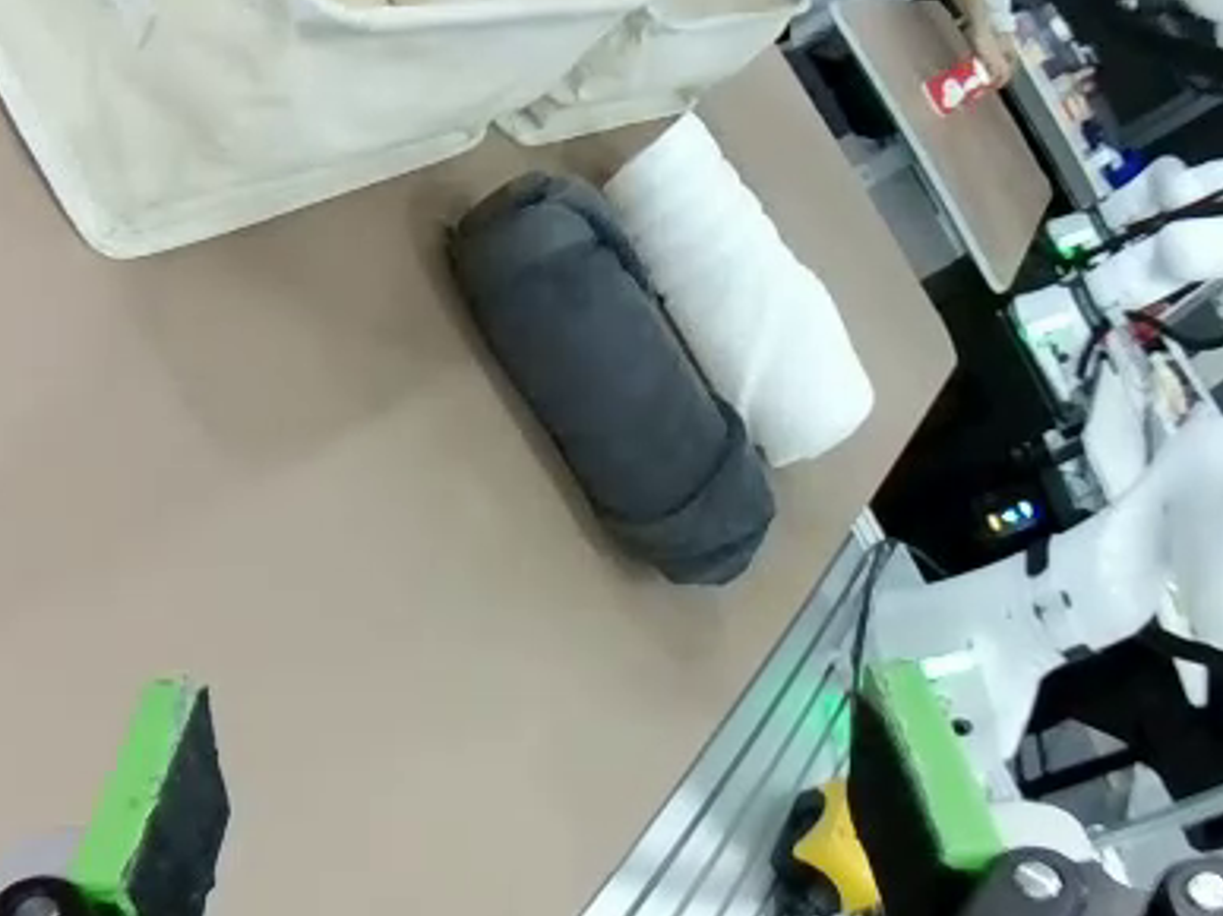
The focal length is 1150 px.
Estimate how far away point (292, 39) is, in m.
0.34
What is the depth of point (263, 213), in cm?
47.0
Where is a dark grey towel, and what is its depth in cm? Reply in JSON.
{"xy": [545, 263], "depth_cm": 50.9}
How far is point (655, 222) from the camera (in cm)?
66.6
